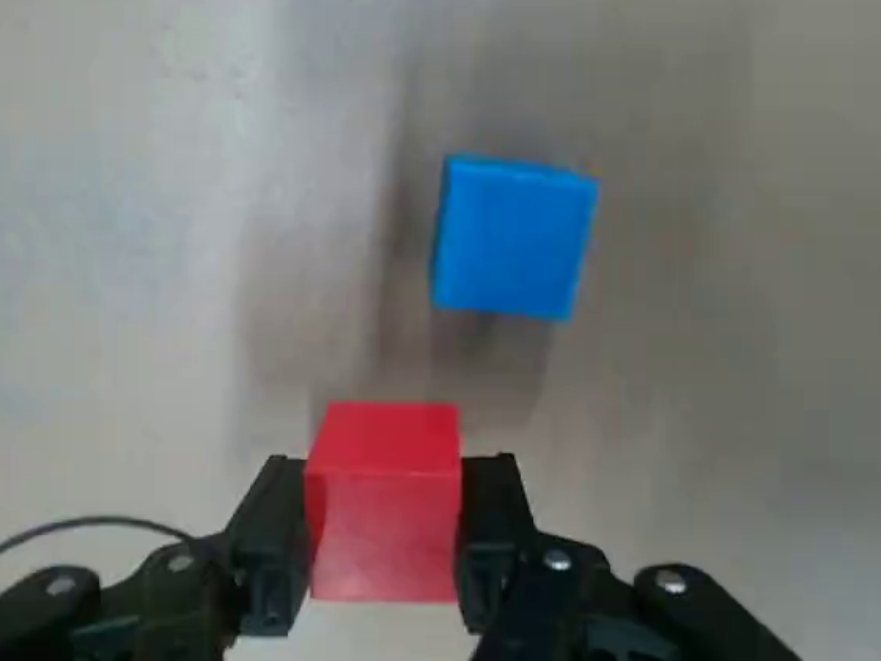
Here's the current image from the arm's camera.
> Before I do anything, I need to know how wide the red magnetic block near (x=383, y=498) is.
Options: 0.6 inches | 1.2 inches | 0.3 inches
1.2 inches
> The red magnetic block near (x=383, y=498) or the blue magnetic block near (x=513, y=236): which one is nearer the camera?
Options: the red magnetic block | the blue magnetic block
the red magnetic block
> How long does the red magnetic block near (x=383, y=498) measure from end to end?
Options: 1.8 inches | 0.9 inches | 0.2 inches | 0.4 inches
1.8 inches
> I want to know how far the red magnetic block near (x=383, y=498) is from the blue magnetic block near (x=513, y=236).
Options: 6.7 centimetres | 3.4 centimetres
6.7 centimetres
